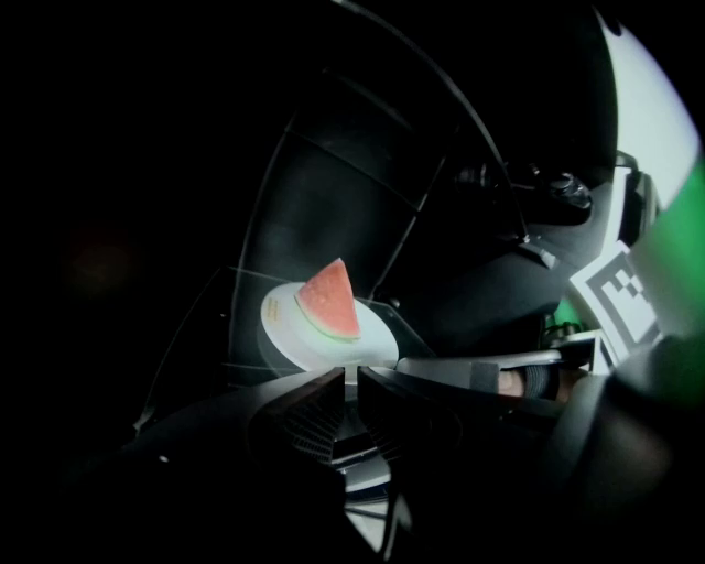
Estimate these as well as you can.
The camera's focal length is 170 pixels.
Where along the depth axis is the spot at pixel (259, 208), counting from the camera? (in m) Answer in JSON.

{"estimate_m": 0.224}

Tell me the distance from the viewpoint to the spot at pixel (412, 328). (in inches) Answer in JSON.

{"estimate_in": 11.2}

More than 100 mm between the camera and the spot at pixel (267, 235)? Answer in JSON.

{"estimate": true}

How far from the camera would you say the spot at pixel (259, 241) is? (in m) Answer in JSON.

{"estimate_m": 0.246}

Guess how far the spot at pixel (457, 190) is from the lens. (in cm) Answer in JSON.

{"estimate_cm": 24.6}

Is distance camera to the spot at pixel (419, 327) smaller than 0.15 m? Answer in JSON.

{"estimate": false}

